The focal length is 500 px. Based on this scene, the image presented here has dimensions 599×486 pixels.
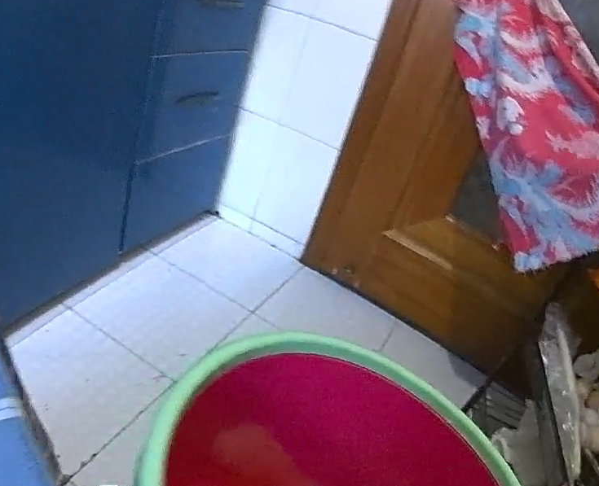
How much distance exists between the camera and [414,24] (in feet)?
3.364

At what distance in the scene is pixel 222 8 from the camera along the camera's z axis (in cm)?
102.2

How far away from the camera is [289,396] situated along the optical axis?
344 millimetres

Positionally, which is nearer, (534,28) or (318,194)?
(534,28)

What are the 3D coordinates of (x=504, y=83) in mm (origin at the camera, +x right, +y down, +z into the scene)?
(375, -307, 836)

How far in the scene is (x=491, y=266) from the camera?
1.150 metres

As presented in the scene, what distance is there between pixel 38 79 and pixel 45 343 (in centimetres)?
52.2

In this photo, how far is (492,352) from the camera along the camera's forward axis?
1.210 metres

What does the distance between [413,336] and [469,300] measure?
0.600 ft

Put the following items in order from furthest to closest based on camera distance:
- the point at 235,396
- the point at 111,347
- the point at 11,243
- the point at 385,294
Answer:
the point at 385,294 > the point at 111,347 > the point at 11,243 > the point at 235,396

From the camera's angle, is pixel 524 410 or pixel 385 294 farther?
pixel 385 294

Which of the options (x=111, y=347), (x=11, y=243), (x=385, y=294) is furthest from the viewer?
(x=385, y=294)

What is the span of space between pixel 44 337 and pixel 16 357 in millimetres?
78

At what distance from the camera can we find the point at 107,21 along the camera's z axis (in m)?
0.752

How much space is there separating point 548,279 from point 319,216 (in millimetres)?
595

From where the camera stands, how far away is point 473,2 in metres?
0.888

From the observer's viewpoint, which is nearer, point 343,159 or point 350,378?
point 350,378

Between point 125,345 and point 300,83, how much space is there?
29.75 inches

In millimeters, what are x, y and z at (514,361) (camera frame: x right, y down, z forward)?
(513, 249, 1085)

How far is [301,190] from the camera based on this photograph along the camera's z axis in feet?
4.382

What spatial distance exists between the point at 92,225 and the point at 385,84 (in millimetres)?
712

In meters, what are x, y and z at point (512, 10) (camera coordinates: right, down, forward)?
(0.412, -0.465, 0.834)

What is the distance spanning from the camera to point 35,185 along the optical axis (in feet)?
2.555
